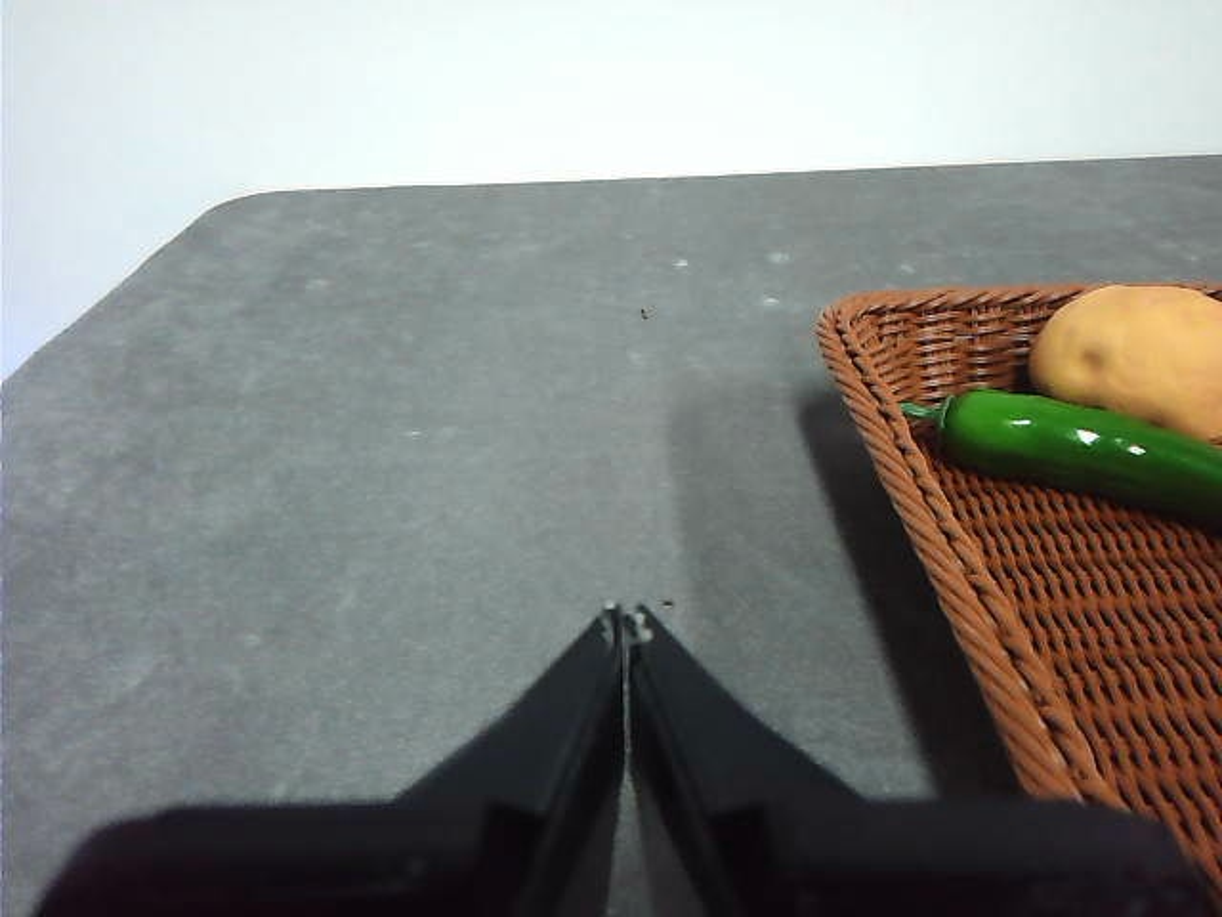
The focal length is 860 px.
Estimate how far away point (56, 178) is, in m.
0.708
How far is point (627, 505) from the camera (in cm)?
35.1
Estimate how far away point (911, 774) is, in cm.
24.3
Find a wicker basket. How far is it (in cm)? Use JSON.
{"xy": [917, 480], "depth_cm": 26.2}
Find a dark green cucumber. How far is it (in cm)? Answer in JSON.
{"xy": [1070, 446], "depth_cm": 31.4}
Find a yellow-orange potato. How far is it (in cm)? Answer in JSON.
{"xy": [1137, 352], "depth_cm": 31.2}
